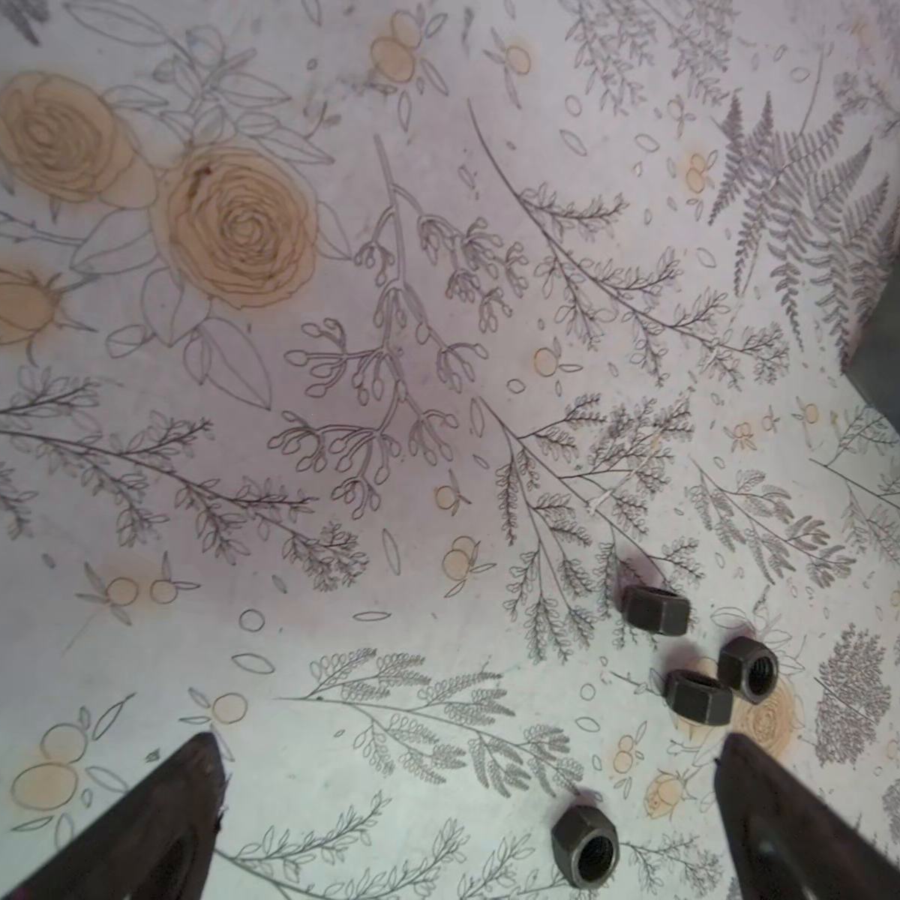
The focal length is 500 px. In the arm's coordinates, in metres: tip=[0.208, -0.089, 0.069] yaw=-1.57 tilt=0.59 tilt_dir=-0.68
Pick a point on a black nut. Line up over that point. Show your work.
Black nut: at (585, 835)
Spot straight below the gripper: (385, 646)
Error right in the image ≈ 0.066 m
Error up in the image ≈ -0.065 m
Image right, in the arm's axes = (cos(yaw), sin(yaw)) = (cos(-1.57), sin(-1.57)) = (0.001, -1.000)
Image up, in the arm's axes = (-sin(yaw), cos(yaw)) = (1.000, 0.001)
Move = error right × image right + error up × image up = 0.066 × (0.001, -1.000) + (-0.065) × (1.000, 0.001) = (-0.065, -0.066) m
Target = tip + move = (0.208, -0.089) + (-0.065, -0.066) = (0.143, -0.155) m
Length of the move = √((-0.065)² + (-0.066)²) = 0.093 m
Already lined up (within 0.02 m)? 0.093 ≥ 0.02, so no
